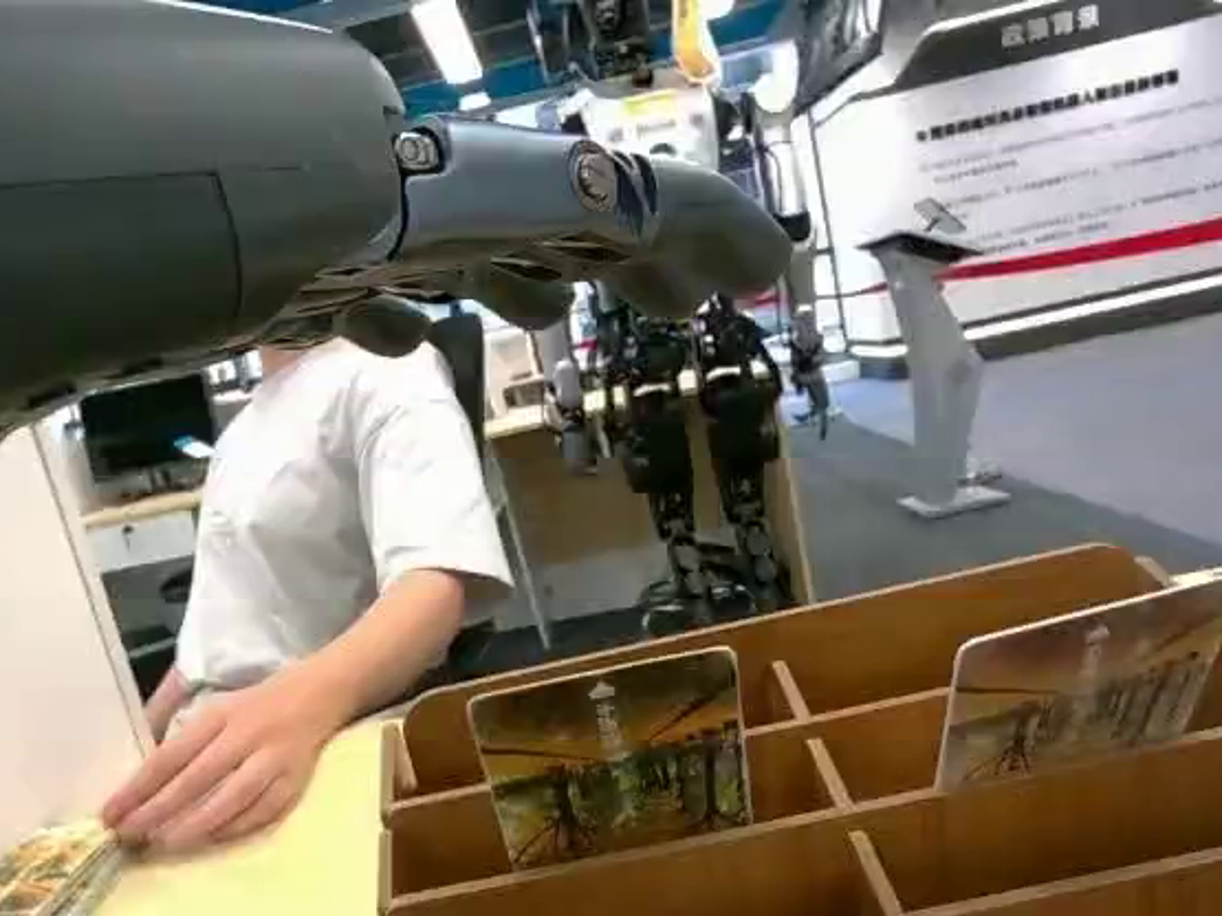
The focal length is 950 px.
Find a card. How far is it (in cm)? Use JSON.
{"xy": [613, 747], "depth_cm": 19.5}
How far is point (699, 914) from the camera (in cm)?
19.9
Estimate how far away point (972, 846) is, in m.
0.198
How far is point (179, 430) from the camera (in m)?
2.957
